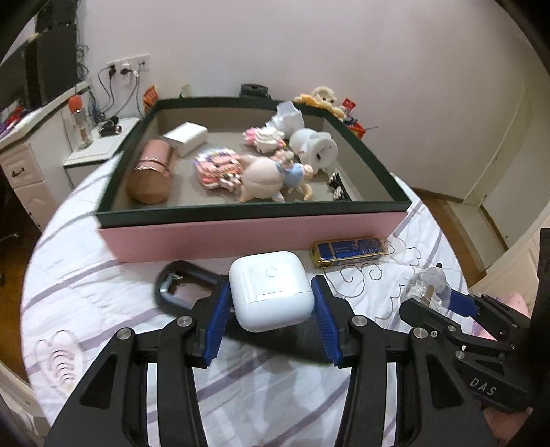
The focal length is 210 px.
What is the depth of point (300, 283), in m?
0.104
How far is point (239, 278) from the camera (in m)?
0.105
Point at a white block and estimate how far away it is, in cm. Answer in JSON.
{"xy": [185, 138], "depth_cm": 23.6}
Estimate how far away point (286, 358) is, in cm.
13.1
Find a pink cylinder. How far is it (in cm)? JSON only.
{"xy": [151, 172], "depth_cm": 16.2}
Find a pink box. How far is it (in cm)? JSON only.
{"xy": [247, 237], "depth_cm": 15.8}
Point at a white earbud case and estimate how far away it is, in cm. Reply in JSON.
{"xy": [271, 289], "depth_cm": 10.1}
